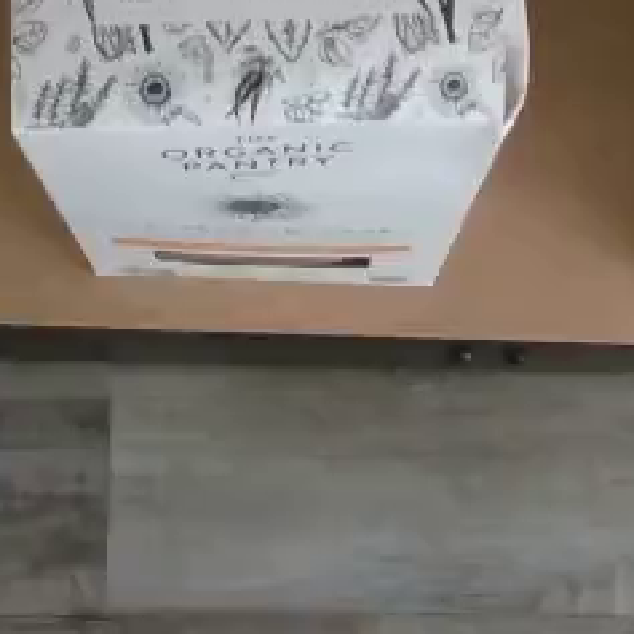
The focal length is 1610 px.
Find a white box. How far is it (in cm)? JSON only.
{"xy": [268, 86], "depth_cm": 38.3}
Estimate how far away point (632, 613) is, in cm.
61.3
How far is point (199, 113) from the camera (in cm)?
38.5
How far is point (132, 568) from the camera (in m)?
0.626
